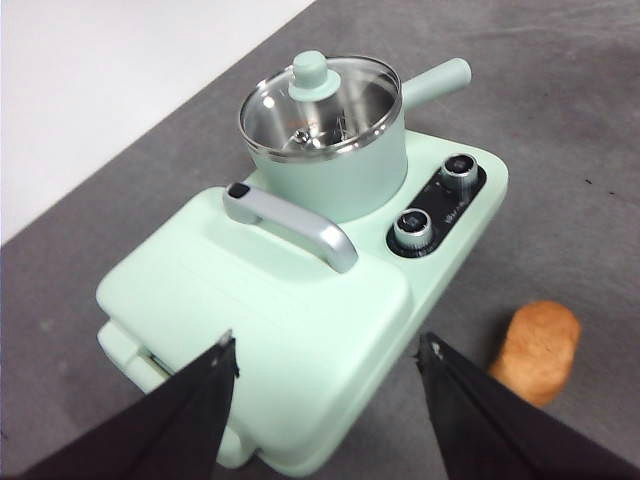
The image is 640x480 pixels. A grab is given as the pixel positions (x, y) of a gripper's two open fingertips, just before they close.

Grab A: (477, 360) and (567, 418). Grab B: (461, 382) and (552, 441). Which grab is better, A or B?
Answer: A

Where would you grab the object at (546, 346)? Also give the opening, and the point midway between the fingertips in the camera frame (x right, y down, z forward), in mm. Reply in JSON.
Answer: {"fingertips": [[492, 336], [585, 376]], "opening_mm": 70, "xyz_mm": [165, 91, 361]}

